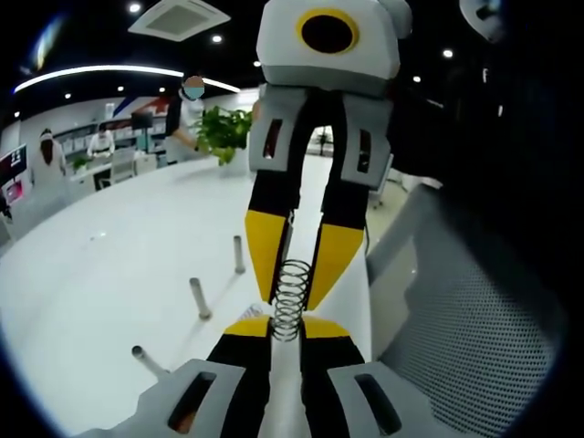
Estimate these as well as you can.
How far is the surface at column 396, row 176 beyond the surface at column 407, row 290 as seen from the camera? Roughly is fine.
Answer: 391 cm.
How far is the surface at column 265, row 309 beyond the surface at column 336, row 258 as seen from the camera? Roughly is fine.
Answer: 13 cm.
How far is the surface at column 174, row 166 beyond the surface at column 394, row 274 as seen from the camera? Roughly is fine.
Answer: 87 cm.
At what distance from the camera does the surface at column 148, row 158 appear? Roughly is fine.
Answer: 228 cm.
